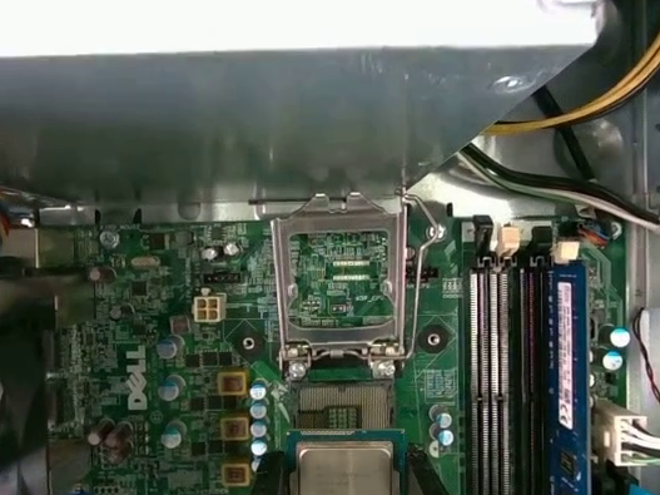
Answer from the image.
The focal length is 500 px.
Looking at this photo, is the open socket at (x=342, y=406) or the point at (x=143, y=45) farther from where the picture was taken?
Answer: the open socket at (x=342, y=406)
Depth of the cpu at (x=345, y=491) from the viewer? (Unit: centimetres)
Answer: 14.5 centimetres
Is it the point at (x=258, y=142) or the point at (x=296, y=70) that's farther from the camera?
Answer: the point at (x=258, y=142)
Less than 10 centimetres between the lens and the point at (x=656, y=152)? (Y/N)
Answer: N
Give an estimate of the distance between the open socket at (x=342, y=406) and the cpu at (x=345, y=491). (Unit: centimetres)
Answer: 5.4 centimetres
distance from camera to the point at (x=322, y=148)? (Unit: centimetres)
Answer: 11.5 centimetres
